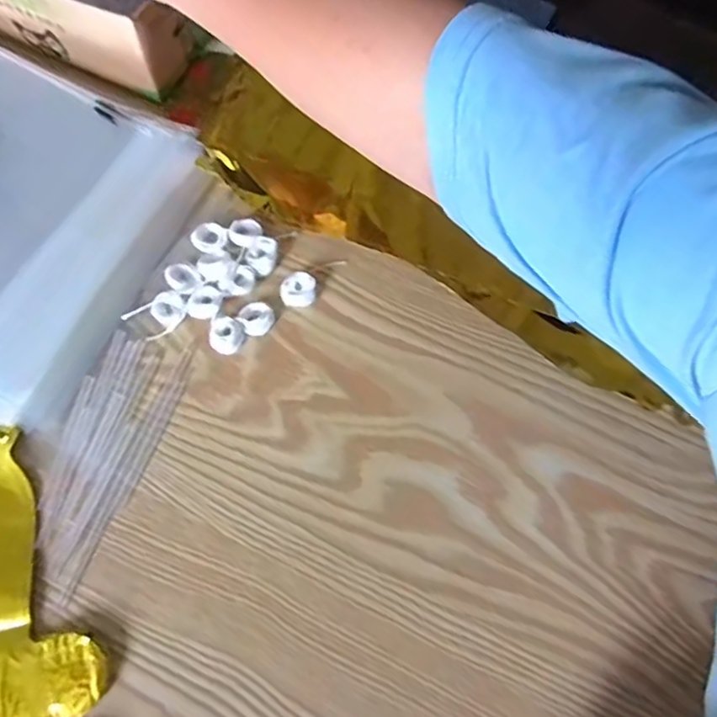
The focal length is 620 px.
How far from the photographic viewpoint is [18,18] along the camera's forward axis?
1.405ft

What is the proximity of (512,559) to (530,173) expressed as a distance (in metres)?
0.216

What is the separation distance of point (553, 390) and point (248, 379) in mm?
187

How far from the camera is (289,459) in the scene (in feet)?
1.186

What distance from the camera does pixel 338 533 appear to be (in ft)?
1.147

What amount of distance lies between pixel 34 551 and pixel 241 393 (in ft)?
0.465

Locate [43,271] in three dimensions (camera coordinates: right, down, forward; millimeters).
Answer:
(-199, -55, 391)

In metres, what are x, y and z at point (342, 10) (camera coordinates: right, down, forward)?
(-0.007, -0.155, 0.277)

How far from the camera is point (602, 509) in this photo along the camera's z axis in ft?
1.177

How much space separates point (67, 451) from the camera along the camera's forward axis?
358mm

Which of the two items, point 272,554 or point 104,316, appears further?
point 104,316

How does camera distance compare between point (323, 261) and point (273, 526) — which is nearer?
point (273, 526)

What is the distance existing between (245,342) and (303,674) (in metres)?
0.191

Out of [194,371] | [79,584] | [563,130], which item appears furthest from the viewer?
[194,371]

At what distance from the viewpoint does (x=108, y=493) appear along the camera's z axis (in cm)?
35.3

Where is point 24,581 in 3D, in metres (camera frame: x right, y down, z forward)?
(-0.180, 0.120, 0.334)

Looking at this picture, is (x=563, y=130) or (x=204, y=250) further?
(x=204, y=250)

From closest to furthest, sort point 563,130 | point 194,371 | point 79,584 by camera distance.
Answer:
1. point 563,130
2. point 79,584
3. point 194,371

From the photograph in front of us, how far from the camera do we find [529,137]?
0.754 ft

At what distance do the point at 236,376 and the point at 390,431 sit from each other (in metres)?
0.100

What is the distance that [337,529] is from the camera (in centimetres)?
35.0

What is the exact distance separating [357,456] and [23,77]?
34.1cm

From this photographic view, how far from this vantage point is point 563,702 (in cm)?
32.4
